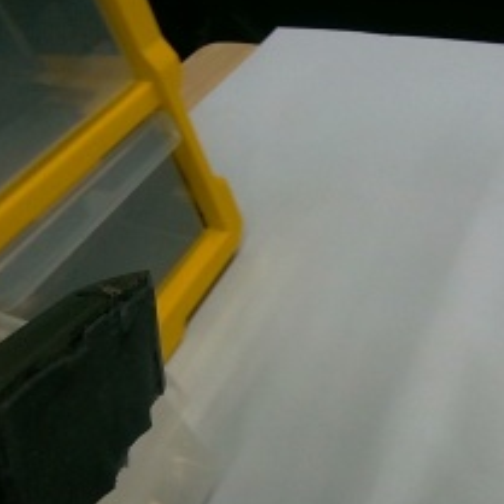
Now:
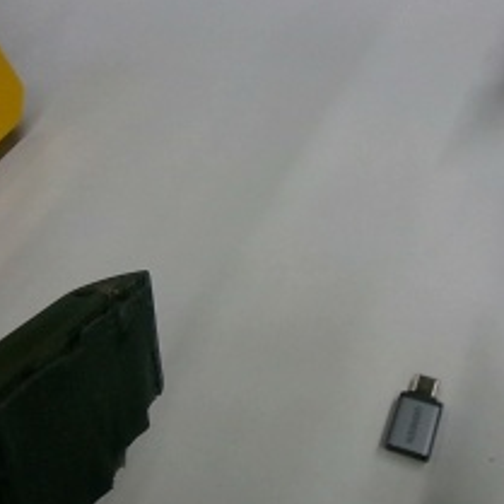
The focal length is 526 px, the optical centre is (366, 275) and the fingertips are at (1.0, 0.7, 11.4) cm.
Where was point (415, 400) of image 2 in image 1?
out of view
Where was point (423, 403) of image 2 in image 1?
out of view
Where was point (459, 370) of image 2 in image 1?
out of view
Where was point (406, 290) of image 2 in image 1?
out of view
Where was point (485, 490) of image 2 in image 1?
out of view
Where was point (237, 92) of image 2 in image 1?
[396, 213]
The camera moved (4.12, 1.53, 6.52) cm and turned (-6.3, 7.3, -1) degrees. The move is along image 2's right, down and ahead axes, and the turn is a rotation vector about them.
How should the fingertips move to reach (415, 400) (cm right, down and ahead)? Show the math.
In image 1: out of view, so can't triangulate
Depth ≈ 16.7 cm
Right of the camera = (x - centre x) · depth / focal length = (415 - 366) · 16.7 / 526 = 1.6 cm
Down from the camera = (y - centre y) · depth / focal length = (400 - 275) · 16.7 / 526 = 4.0 cm
From the fingertips = (right, down, depth) - fingertips = (1.6, 4.0, 16.7) - (1.0, 0.7, 11.4) = (0.6, 3.3, 5.3) cm
Between the fingers? no
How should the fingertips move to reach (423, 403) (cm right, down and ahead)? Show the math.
In image 1: out of view, so can't triangulate
Depth ≈ 16.6 cm
Right of the camera = (x - centre x) · depth / focal length = (423 - 366) · 16.6 / 526 = 1.8 cm
Down from the camera = (y - centre y) · depth / focal length = (403 - 275) · 16.6 / 526 = 4.0 cm
From the fingertips = (right, down, depth) - fingertips = (1.8, 4.0, 16.6) - (1.0, 0.7, 11.4) = (0.8, 3.3, 5.2) cm
Between the fingers? no
